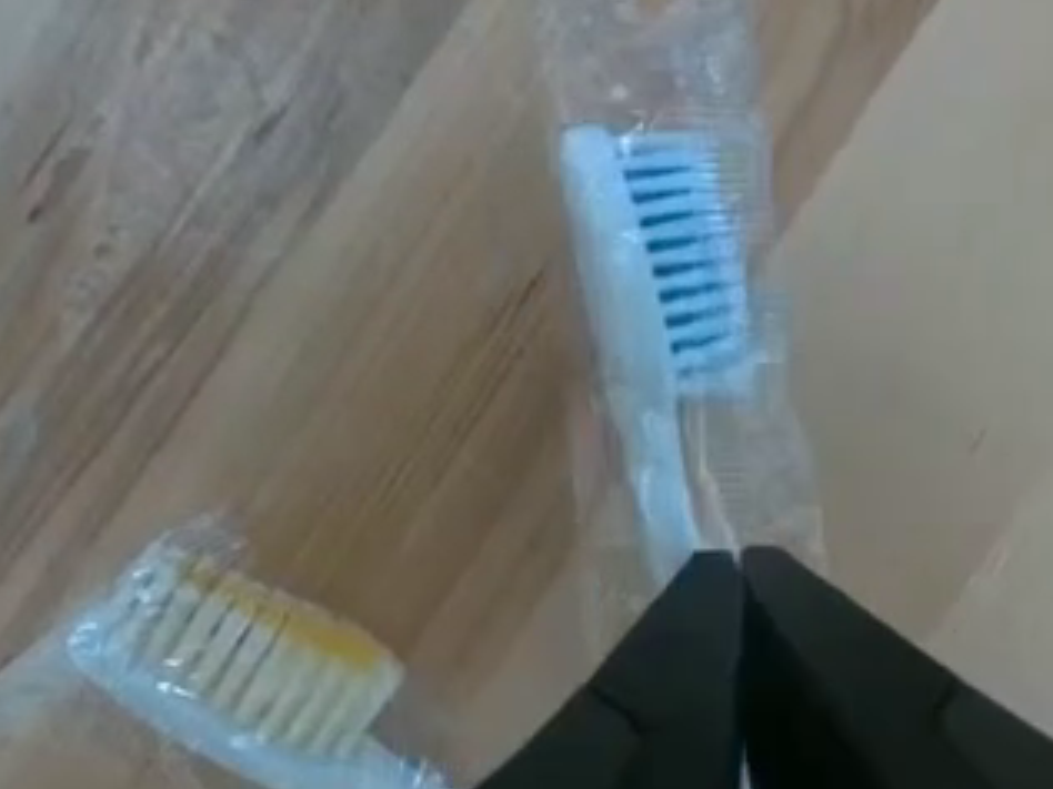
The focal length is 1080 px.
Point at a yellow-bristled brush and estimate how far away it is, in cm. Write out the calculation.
Position in the image: (254, 650)
Edges: (227, 766), (330, 611)
Size in pixels = √((330 - 227)² + (766 - 611)²) = 186 px
Real size ≈ 1.9 cm
Distance from the camera = focal length × real size / size in pixels = 1080 × 1.9 / 186 = 11.0 cm
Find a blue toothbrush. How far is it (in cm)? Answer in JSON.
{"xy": [664, 347], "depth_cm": 11.6}
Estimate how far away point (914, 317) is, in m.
0.134
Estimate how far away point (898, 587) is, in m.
0.138
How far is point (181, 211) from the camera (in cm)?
11.7
